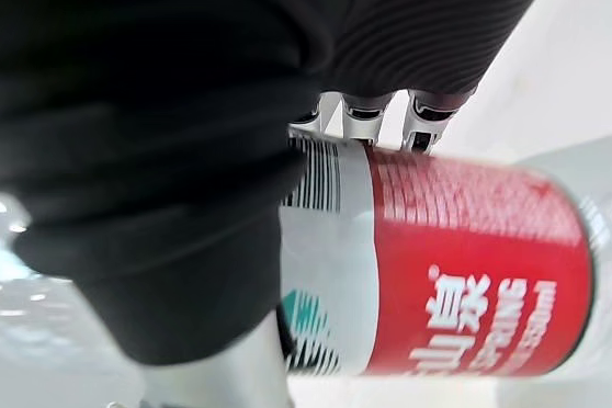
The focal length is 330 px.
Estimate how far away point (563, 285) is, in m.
0.099
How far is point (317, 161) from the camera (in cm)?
9.3
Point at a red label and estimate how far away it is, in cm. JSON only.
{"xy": [484, 253], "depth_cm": 9.4}
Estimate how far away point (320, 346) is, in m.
0.081
